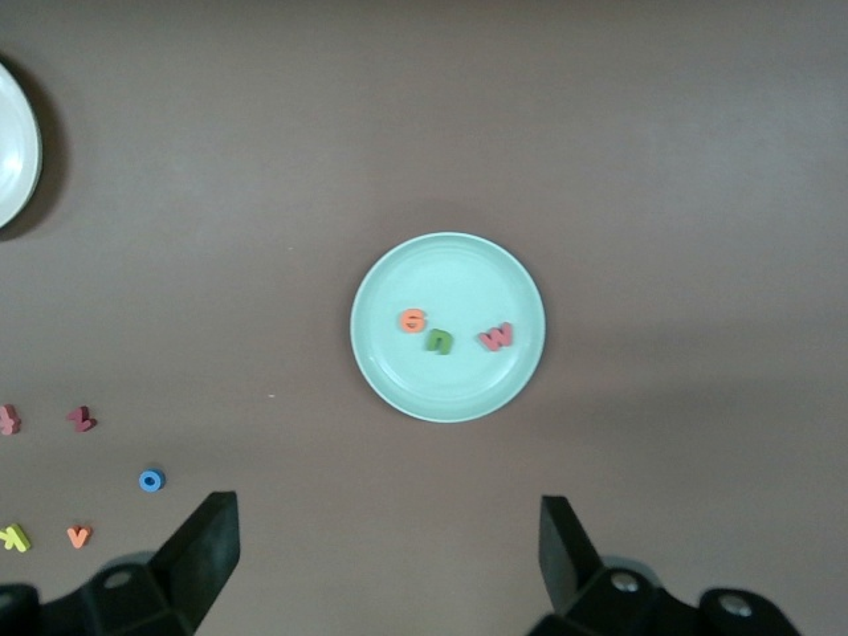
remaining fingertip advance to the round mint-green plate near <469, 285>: 0.383m
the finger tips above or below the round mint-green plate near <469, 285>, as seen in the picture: below
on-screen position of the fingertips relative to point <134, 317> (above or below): below
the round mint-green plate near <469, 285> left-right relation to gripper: right
